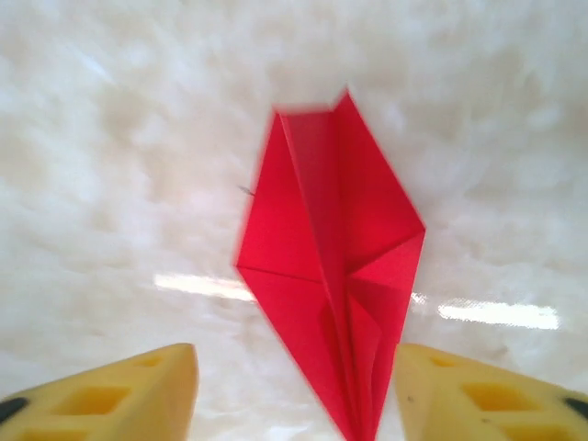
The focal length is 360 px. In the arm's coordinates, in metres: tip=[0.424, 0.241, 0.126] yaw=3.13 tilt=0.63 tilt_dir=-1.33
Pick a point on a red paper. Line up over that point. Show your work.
Red paper: pixel (315, 293)
Spot straight below the gripper: (330, 317)
Error right in the image ≈ -0.007 m
Error up in the image ≈ 0.014 m
Image right, in the arm's axes = (cos(yaw), sin(yaw)) = (cos(3.13), sin(3.13)) = (-1.000, 0.012)
Image up, in the arm's axes = (-sin(yaw), cos(yaw)) = (-0.012, -1.000)
Move = error right * image right + error up * image up = -0.007 * (-1.000, 0.012) + 0.014 * (-0.012, -1.000) = (0.007, -0.014) m
Goal = tip + move = (0.424, 0.241) + (0.007, -0.014) = (0.431, 0.227) m
Distance to move = sqrt(0.007^2 + (-0.014)^2) = 0.016 m
Already lined up (within 0.02 m)? 0.016 < 0.02, so yes
